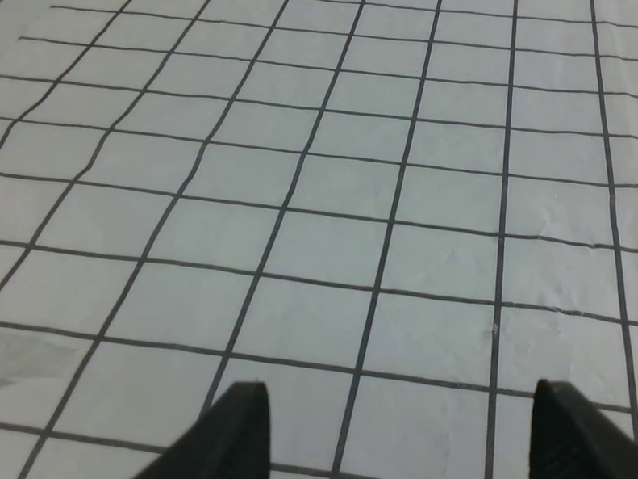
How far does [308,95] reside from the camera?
0.40 m

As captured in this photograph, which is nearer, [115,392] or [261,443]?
[261,443]

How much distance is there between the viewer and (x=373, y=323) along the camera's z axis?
28.1 cm

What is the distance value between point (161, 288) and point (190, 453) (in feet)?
0.70

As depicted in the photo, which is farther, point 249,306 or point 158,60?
point 158,60

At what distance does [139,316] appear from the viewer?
0.29 meters

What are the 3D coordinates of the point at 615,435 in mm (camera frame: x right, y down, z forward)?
(39, 26, 94)

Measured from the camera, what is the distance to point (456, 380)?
0.26 meters

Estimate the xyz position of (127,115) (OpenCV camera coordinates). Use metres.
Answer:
(-0.100, -0.065, 0.392)

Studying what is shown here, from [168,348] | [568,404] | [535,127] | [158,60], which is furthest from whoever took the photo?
[158,60]

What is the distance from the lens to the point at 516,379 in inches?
10.22

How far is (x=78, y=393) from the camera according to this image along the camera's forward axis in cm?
26.4

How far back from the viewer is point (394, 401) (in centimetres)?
25.5

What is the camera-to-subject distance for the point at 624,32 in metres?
0.44

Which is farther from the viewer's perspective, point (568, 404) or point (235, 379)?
point (235, 379)

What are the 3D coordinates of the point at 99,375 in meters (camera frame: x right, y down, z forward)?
(-0.078, 0.049, 0.270)

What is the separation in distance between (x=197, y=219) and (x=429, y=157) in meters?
0.12

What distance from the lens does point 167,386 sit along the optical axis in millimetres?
264

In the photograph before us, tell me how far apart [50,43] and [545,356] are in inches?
13.55

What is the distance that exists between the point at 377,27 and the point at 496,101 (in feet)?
0.34

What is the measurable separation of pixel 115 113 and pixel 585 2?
306mm

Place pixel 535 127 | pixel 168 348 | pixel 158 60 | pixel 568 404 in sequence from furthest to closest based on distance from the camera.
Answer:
pixel 158 60 → pixel 535 127 → pixel 168 348 → pixel 568 404

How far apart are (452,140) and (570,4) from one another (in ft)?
0.58
